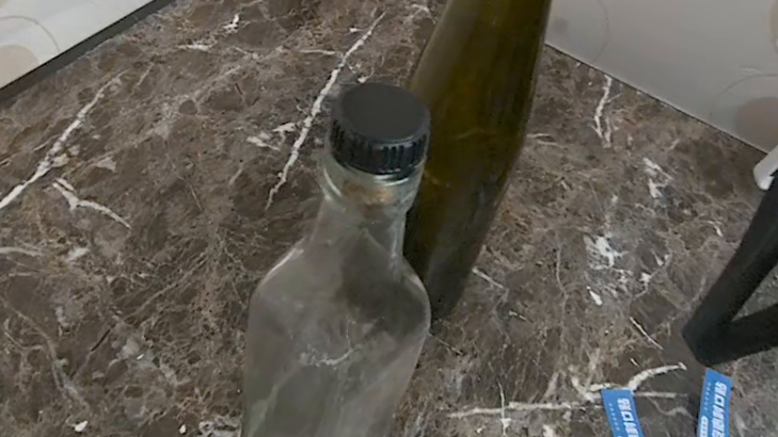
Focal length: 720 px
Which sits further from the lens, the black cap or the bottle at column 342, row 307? The bottle.
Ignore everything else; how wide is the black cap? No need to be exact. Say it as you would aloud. One inch.
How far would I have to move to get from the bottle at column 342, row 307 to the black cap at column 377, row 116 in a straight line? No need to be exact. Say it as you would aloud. Three inches.
